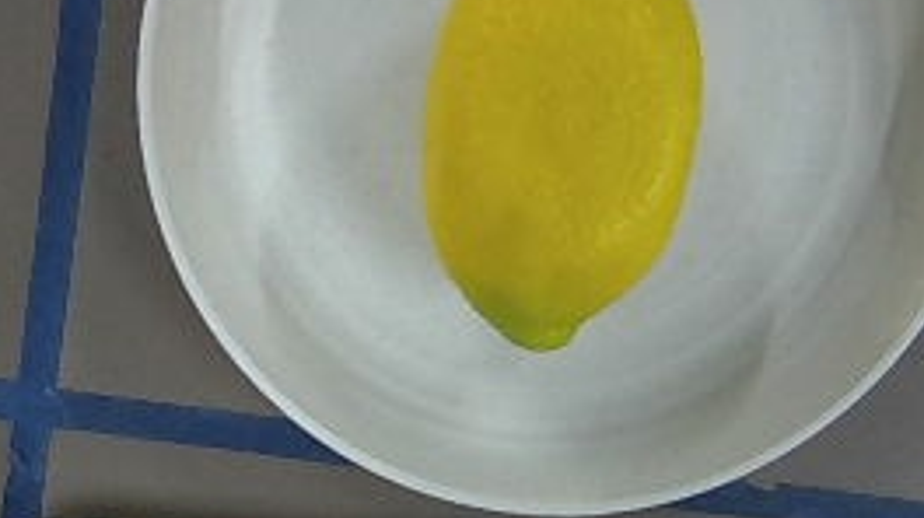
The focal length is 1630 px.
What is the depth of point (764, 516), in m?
0.407
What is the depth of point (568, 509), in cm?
38.3
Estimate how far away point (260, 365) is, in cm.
37.8
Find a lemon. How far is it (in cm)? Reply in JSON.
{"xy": [565, 82], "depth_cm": 33.6}
